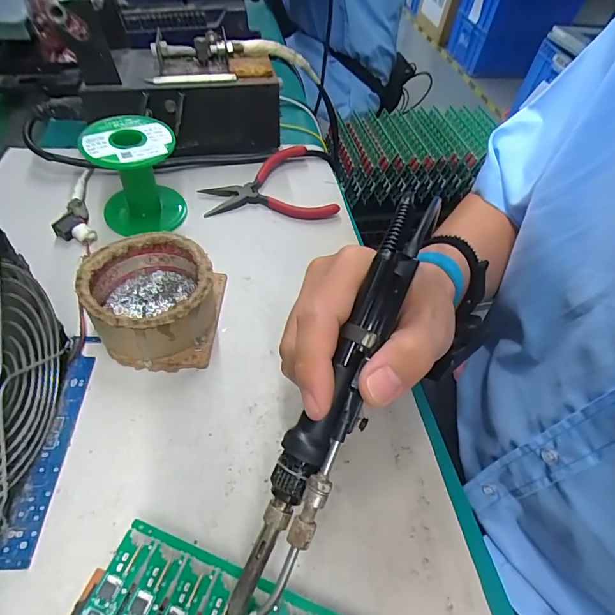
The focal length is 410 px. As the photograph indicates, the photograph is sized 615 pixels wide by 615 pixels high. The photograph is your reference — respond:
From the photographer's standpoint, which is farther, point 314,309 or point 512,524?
point 512,524

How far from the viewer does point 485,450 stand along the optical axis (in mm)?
384

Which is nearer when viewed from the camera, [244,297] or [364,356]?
[364,356]

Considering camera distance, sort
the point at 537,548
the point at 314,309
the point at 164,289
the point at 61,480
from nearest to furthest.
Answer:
the point at 314,309, the point at 61,480, the point at 164,289, the point at 537,548

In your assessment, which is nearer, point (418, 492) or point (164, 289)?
point (418, 492)

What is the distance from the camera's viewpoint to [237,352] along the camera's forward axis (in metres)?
0.292

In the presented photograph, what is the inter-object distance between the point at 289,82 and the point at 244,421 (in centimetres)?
49.2

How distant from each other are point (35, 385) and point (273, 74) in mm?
333

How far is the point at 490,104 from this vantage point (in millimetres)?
2329

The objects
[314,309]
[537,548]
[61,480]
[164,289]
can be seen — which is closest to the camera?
[314,309]

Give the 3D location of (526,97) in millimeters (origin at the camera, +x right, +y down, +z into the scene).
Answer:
(1093, -1045, 2032)

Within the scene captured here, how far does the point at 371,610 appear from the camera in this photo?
0.206 m

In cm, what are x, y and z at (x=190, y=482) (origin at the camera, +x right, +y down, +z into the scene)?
(-6.8, 10.2, 23.6)

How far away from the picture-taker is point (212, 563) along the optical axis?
0.201 metres

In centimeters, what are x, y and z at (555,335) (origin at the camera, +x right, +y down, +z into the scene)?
(19.1, 2.2, 31.3)

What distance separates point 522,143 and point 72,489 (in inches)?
16.85

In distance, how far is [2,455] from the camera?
0.653ft

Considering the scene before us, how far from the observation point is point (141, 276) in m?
0.317

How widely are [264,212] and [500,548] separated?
0.387m

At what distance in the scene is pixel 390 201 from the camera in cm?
82.2

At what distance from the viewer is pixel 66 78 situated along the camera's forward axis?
0.416 metres

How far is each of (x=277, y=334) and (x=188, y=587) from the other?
16.0cm

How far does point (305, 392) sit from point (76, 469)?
15.2 centimetres
